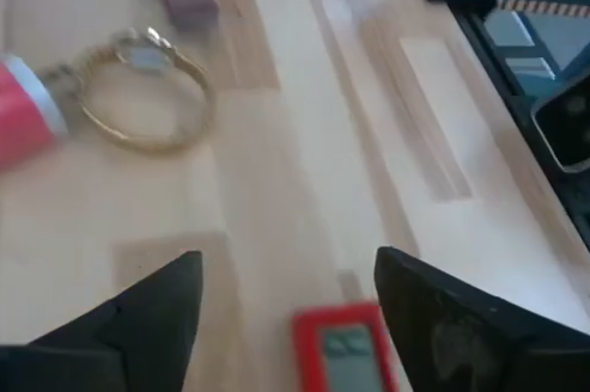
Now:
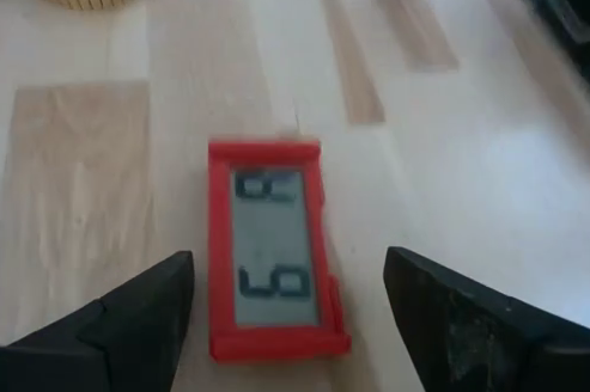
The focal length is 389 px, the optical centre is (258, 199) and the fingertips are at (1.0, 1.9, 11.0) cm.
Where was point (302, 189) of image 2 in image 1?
[372, 344]
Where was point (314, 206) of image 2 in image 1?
[384, 359]
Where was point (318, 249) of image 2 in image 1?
out of view
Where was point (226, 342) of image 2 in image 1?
out of view
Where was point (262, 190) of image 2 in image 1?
[343, 348]
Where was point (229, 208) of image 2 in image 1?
[321, 369]
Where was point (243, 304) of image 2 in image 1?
out of view
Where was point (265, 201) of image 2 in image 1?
[346, 357]
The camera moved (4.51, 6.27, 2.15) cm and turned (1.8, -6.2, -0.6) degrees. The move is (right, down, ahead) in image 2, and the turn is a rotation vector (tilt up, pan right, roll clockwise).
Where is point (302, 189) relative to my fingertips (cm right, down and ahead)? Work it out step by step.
Same point in image 1: (372, 344)
Lens distortion: small
Corrected for the turn = (372, 344) rotated by (-1.8, 6.2, 0.6) degrees = (420, 366)
Shift in y = 366 − 189 = 177 px
Pixels from centre = 366 − 199 = 167 px
Depth = (focal length × move down − pixels from centre × move ahead) ÷ shift = (389 × 6.27 − 167 × 2.15) ÷ 177 = (2439.03 − 359.05) ÷ 177 = 2079.98 ÷ 177 = 11.8 cm
Right of the camera = (x − centre x) × depth ÷ focal length = (302 − 258) × 11.8 ÷ 389 = 1.3 cm
Down from the camera = (y − centre y) × depth ÷ focal length = (189 − 199) × 11.8 ÷ 389 = -0.3 cm
Offset = (right, down, depth) − fingertips = (1.3, -0.3, 11.8) − (1.0, 1.9, 11.0) = (0.3, -2.2, 0.8) cm
If I closed now, would that point be between the fingertips? no
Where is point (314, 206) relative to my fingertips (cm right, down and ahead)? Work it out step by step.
Same point in image 1: (384, 359)
Lens distortion: small
Corrected for the turn = (384, 359) rotated by (-1.8, 6.2, 0.6) degrees = (433, 382)
Shift in y = 382 − 206 = 176 px
Pixels from centre = 382 − 199 = 183 px
Depth = (focal length × move down − pixels from centre × move ahead) ÷ shift = (389 × 6.27 − 183 × 2.15) ÷ 176 = (2439.03 − 393.45) ÷ 176 = 2045.58 ÷ 176 = 11.6 cm
Right of the camera = (x − centre x) × depth ÷ focal length = (314 − 258) × 11.6 ÷ 389 = 1.7 cm
Down from the camera = (y − centre y) × depth ÷ focal length = (206 − 199) × 11.6 ÷ 389 = 0.2 cm
Offset = (right, down, depth) − fingertips = (1.7, 0.2, 11.6) − (1.0, 1.9, 11.0) = (0.7, -1.7, 0.6) cm
If I closed now, would that point be between the fingertips? maybe
